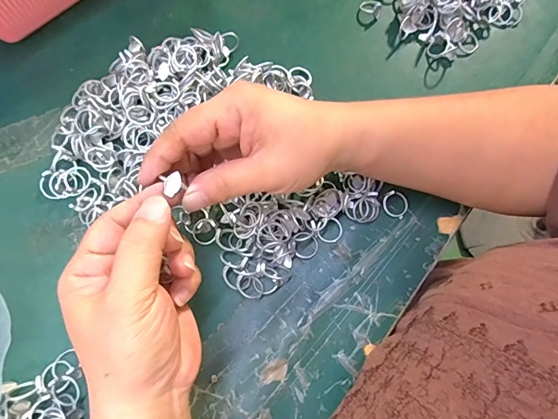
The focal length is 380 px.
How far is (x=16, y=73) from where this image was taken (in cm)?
35.3

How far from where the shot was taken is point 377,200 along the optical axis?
11.60 inches

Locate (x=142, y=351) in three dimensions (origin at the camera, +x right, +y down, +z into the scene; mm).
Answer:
(-63, 65, 176)

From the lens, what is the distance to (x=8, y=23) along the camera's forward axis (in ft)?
1.08

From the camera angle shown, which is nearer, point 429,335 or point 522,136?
point 429,335

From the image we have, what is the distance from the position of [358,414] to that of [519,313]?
9.6cm

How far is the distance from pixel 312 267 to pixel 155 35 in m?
0.26

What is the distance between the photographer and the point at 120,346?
174 millimetres

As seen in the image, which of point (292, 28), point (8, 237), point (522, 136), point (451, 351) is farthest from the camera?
point (292, 28)

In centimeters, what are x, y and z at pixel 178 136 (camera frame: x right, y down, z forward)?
(-5.5, -4.0, 21.0)

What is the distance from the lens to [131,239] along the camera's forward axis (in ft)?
0.60

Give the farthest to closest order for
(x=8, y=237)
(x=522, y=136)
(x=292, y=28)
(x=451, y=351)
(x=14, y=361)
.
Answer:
(x=292, y=28) > (x=8, y=237) > (x=14, y=361) > (x=522, y=136) > (x=451, y=351)

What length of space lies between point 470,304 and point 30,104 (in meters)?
0.38

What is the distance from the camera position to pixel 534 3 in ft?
1.16

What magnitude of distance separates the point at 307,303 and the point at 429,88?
0.686 feet

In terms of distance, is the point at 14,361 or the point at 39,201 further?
the point at 39,201

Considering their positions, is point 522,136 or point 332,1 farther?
point 332,1

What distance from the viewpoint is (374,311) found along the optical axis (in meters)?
0.28

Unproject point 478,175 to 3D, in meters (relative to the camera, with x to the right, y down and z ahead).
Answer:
(0.132, -0.022, 0.254)

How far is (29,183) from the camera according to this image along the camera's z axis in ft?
1.04

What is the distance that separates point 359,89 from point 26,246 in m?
0.30

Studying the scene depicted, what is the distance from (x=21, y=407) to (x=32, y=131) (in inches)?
8.57

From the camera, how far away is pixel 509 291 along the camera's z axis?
0.20 metres
